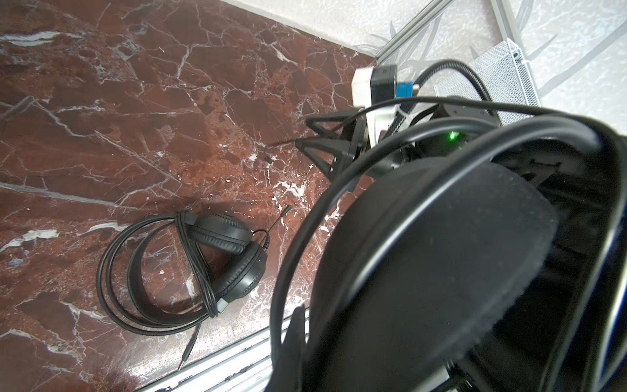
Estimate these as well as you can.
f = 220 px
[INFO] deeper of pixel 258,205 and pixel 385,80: pixel 258,205
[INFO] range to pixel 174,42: 17.8 inches
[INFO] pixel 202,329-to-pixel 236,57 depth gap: 5.4 inches
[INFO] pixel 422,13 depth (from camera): 29.2 inches
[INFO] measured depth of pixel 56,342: 11.6 inches
